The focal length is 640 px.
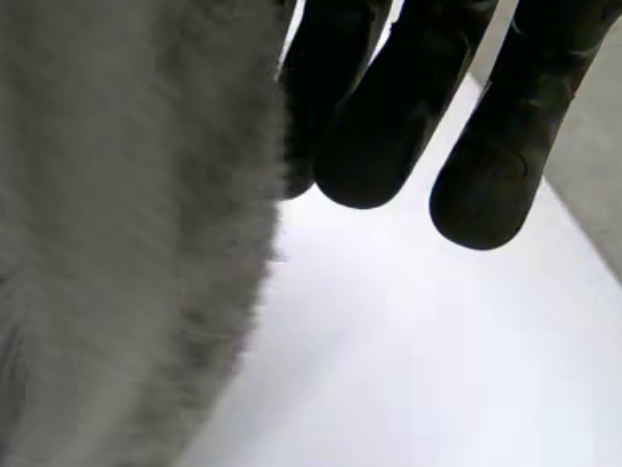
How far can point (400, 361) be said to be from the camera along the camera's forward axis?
1.309ft

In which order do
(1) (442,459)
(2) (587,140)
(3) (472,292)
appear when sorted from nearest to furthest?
(1) (442,459) → (3) (472,292) → (2) (587,140)

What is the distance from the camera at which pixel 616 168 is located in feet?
2.144

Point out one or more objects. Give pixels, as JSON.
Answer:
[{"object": "towel", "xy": [74, 237]}]

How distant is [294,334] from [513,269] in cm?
26.2

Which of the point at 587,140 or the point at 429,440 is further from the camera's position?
the point at 587,140

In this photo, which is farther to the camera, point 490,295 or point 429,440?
point 490,295

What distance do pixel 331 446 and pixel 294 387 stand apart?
0.120ft

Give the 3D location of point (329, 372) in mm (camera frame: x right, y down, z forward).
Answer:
(10, 79, 360)

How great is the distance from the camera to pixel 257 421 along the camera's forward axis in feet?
1.036

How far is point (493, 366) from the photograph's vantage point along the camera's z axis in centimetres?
45.4

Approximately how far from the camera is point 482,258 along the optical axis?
524 mm

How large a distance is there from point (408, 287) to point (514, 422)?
117 mm

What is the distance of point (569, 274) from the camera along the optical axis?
2.003 ft

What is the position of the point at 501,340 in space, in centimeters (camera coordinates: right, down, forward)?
(14.1, 8.0, 47.7)

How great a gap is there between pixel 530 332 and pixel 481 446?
0.443 ft

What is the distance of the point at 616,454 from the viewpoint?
1.634 ft

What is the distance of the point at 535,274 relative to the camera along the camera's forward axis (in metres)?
0.567
